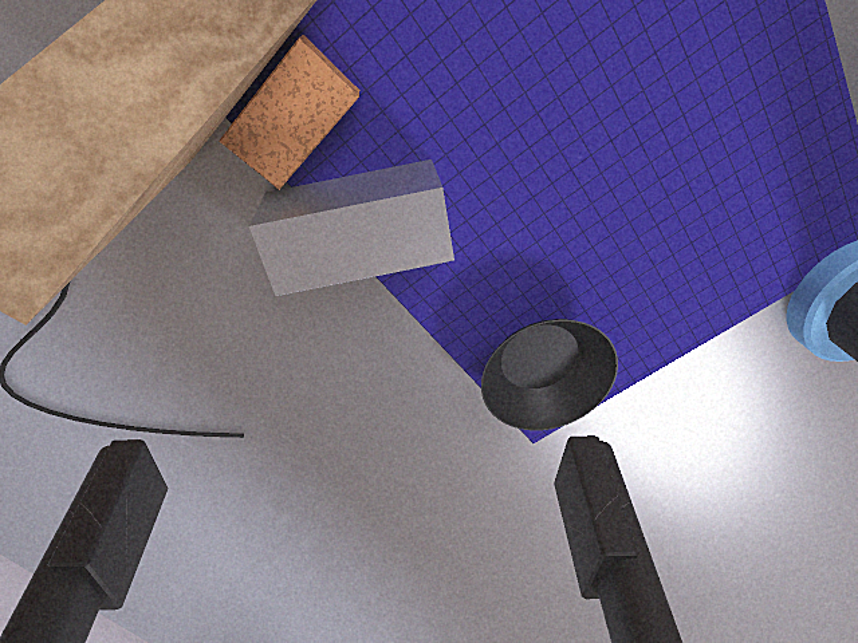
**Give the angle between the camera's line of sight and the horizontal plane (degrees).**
58

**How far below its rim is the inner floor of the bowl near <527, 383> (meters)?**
0.023

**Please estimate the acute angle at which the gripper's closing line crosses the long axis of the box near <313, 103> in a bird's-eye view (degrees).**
46

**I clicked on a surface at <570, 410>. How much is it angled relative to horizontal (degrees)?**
57

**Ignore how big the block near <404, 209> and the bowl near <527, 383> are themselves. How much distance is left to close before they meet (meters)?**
0.073

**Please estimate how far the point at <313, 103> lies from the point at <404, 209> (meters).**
0.066

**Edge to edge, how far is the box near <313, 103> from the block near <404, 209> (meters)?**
0.006

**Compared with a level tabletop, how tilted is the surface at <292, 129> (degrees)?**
0

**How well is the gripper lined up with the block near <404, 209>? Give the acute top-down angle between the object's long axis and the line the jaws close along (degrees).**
11

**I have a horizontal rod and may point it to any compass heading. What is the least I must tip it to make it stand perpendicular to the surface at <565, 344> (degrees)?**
90

